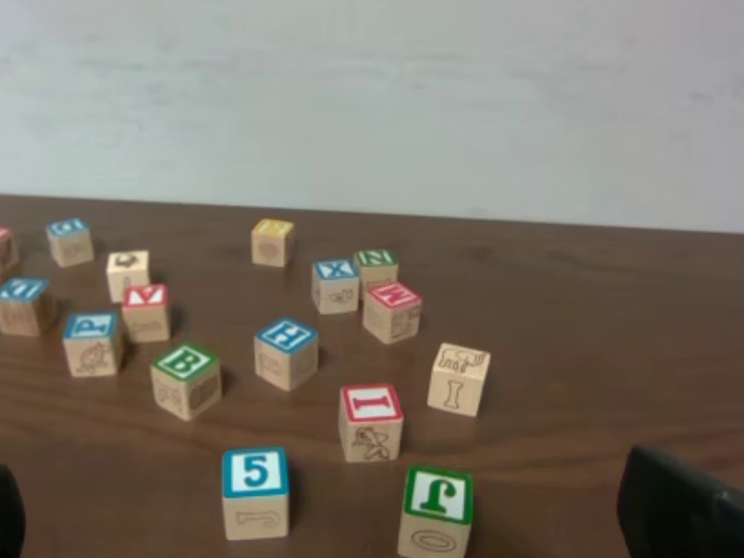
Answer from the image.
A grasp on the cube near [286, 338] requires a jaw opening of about 1.5 inches.
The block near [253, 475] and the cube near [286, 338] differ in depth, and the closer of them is the block.
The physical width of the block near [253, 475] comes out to 1.2 inches.
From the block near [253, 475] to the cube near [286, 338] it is 4.4 inches.
